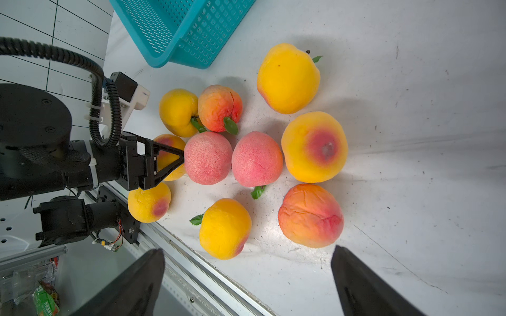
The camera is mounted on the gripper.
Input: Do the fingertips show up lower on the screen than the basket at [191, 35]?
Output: yes
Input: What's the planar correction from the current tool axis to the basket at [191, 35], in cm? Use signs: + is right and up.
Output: -8.1, +12.1
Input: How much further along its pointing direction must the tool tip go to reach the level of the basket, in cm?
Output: 23.6
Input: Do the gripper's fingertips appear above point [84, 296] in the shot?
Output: yes
